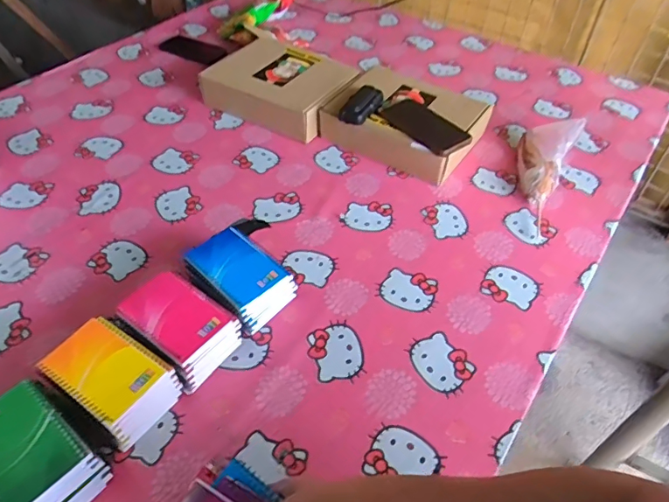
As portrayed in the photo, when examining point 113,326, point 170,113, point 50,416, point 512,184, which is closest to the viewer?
point 50,416

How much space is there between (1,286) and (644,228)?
1612 millimetres

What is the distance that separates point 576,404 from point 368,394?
1317 mm

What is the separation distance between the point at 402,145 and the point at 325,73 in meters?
0.28

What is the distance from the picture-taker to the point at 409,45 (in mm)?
1331

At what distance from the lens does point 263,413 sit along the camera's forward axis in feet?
2.00

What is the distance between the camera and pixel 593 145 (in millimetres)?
1062

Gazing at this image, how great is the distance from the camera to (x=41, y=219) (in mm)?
843

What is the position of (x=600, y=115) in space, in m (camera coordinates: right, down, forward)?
(0.632, -0.321, 1.182)

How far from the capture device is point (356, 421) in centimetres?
61.0

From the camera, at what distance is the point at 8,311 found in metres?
0.71

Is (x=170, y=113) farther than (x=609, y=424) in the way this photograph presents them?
No

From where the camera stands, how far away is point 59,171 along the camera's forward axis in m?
0.93

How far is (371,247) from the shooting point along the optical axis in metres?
0.81

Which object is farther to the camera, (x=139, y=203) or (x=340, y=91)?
(x=340, y=91)

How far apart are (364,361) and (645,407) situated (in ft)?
3.08

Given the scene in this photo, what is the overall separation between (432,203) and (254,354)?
1.387 ft

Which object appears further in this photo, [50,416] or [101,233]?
[101,233]

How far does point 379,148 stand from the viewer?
93.6cm

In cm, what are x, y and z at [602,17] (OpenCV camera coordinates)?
(71.3, -62.1, 132.5)

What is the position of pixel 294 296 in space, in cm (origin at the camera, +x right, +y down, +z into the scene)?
(-5.8, 6.5, 72.0)

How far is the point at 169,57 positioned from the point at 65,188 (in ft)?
1.73

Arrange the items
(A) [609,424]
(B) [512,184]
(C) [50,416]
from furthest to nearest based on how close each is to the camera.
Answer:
(A) [609,424]
(B) [512,184]
(C) [50,416]
